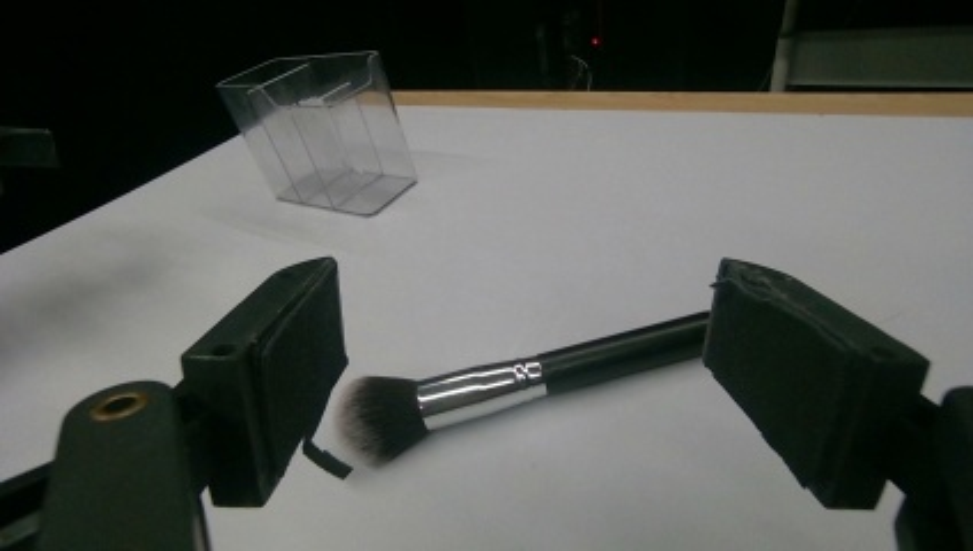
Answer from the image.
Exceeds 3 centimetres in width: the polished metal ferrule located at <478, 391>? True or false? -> false
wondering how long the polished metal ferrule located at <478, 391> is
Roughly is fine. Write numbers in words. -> five centimetres
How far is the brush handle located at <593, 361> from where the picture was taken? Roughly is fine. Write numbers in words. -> twenty centimetres
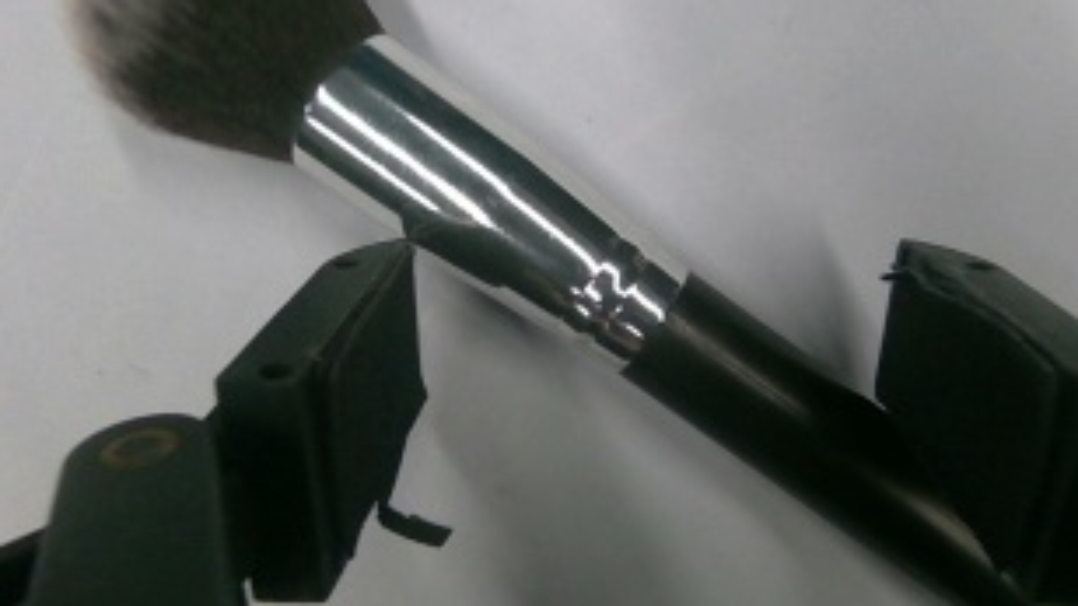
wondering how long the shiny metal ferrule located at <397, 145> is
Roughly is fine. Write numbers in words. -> five centimetres
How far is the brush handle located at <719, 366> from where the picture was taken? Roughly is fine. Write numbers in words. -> ten centimetres
